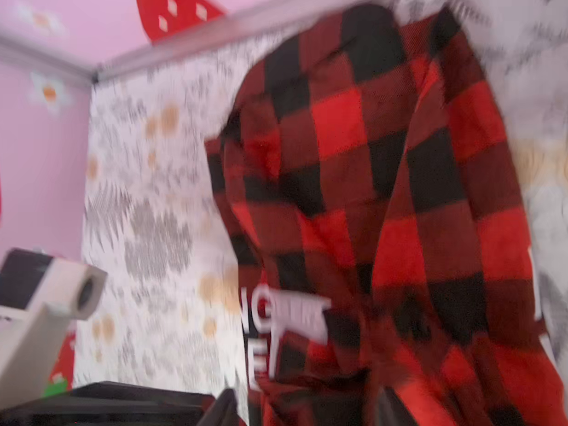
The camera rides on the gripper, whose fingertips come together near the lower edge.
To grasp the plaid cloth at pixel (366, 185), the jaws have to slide right.
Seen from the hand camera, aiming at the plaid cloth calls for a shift up.
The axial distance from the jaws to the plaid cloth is 14 cm.
